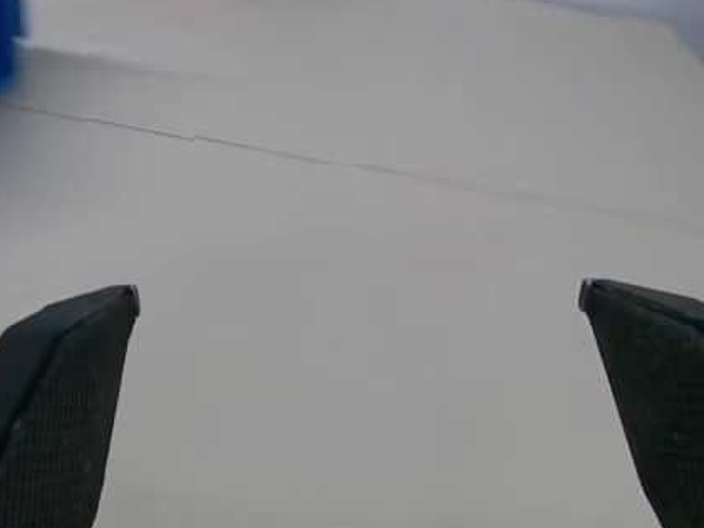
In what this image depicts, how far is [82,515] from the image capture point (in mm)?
77

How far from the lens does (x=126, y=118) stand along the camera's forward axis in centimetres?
31.6

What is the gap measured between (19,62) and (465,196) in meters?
0.237

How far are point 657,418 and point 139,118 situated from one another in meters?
0.288

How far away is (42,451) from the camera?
0.066 metres

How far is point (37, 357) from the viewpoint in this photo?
2.73 inches

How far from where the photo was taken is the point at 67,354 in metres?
0.073

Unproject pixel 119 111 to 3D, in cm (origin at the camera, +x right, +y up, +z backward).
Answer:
(-11.6, 7.6, -31.9)

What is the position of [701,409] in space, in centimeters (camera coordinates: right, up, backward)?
(3.9, -1.6, -7.8)

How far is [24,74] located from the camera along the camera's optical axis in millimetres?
330

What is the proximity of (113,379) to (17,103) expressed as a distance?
0.270 m

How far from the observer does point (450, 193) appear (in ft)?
1.079

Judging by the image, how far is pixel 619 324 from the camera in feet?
0.317

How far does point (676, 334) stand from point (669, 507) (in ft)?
0.070

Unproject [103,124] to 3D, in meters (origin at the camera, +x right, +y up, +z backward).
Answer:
(-0.119, 0.067, -0.305)

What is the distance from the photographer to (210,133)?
0.321 meters
